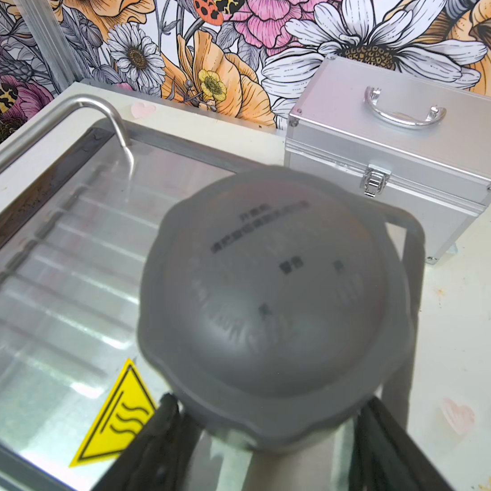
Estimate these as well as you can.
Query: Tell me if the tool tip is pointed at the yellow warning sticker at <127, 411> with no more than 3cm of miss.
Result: Nope
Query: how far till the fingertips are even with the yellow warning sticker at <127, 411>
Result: Roughly 0.7cm
